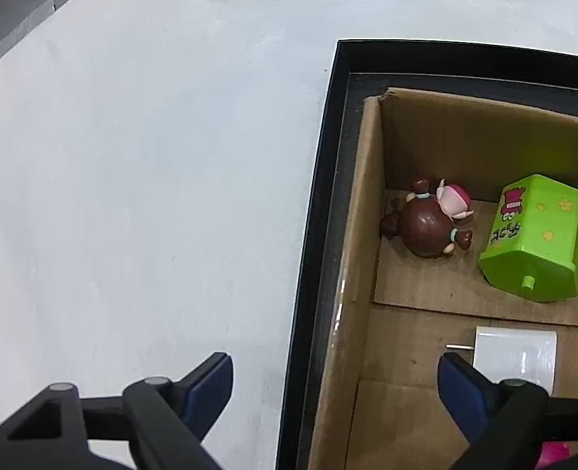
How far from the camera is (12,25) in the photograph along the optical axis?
1.313 metres

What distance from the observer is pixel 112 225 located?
0.975 ft

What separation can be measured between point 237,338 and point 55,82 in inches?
13.12

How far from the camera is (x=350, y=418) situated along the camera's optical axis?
0.646 ft

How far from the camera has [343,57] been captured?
262 mm

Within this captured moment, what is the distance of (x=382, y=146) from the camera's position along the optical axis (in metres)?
0.186

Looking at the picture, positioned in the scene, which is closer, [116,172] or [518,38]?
[518,38]

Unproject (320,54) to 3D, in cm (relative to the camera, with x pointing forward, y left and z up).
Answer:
(29.9, -2.1, 13.2)

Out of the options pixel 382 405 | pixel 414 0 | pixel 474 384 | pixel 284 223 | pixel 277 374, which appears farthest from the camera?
pixel 414 0

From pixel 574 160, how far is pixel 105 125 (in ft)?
1.099

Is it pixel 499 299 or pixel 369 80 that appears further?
pixel 369 80

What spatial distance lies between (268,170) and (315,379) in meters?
0.132

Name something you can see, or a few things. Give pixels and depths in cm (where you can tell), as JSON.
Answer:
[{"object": "white charger", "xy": [513, 355], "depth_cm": 18.1}, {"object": "white cloth-covered table", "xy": [136, 158], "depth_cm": 31.1}, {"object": "pink toy", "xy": [551, 452]}, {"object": "brown-haired doll", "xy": [426, 227], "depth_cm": 20.0}, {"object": "green hexagonal toy", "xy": [537, 238], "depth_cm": 16.7}]

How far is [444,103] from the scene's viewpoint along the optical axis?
0.513 feet

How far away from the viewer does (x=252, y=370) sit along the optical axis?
0.774 feet

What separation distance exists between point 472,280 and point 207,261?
0.155 m

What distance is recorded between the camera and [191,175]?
11.47 inches

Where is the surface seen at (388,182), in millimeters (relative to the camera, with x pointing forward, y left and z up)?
(224, -52, 28)
